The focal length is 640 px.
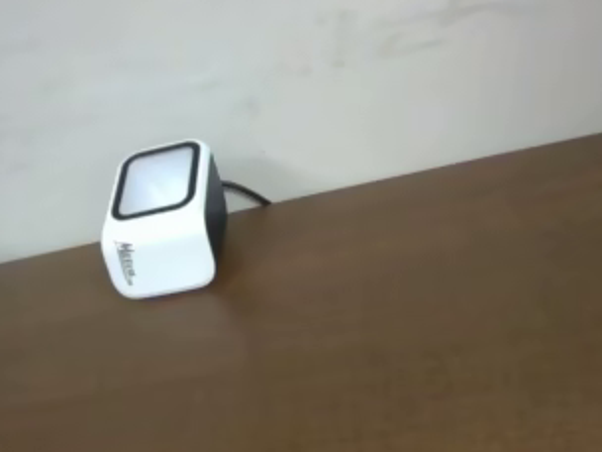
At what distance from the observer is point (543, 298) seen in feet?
1.314

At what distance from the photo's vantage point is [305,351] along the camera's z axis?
41.0 centimetres

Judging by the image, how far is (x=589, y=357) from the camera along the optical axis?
345 mm

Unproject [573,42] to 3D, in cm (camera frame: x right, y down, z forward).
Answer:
(23.4, -15.7, 57.2)

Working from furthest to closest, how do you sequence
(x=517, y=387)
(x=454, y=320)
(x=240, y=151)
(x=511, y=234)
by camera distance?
(x=240, y=151)
(x=511, y=234)
(x=454, y=320)
(x=517, y=387)

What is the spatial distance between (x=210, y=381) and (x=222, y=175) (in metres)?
0.272

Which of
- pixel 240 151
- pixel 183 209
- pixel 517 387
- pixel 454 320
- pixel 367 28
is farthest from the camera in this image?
pixel 240 151

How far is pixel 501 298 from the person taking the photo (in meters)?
0.411

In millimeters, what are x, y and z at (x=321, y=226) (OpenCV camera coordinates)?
(18, 2, 564)

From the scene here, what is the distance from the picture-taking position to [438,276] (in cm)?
45.2

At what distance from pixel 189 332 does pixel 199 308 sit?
3.0 centimetres

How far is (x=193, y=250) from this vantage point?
1.654ft

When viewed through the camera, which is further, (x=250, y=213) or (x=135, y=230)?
(x=250, y=213)

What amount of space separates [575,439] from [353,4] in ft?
1.311

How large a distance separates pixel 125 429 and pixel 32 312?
221 mm

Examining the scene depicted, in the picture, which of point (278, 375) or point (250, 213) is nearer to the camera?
point (278, 375)

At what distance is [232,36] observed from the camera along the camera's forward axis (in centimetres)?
57.7

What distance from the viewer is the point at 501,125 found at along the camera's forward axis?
60.5 centimetres

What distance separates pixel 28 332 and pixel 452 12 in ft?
1.471

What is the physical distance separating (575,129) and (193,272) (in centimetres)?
37.1

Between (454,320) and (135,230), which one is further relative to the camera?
(135,230)

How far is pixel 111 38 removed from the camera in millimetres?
580

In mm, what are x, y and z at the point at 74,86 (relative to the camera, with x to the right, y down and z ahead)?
(-211, -129, 598)
